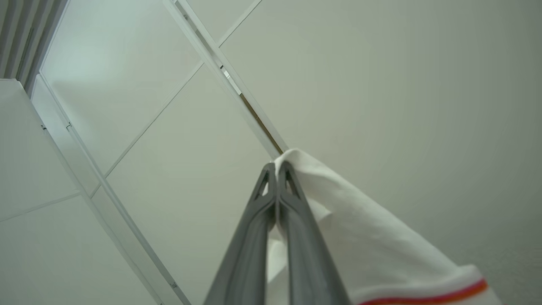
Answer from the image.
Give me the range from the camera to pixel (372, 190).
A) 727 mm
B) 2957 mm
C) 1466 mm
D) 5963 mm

A

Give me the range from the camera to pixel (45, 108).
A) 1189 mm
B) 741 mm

A

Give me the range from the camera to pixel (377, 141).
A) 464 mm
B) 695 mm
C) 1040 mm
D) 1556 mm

B

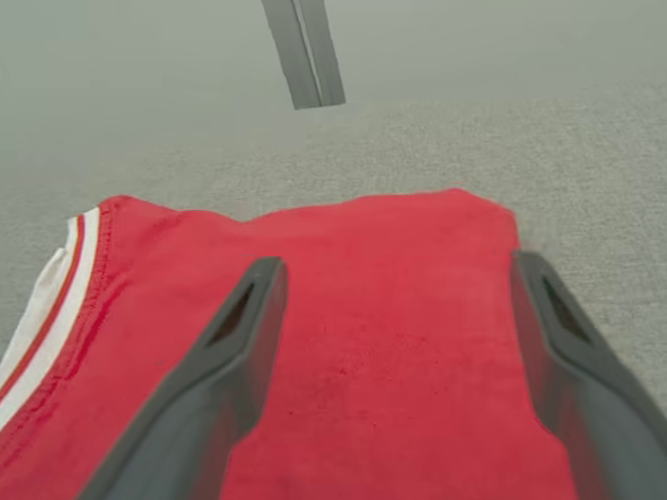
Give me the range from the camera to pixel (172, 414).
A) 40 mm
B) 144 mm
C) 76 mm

C

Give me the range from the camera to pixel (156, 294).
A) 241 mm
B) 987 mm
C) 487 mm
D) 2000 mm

A

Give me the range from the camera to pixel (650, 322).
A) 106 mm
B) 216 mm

B

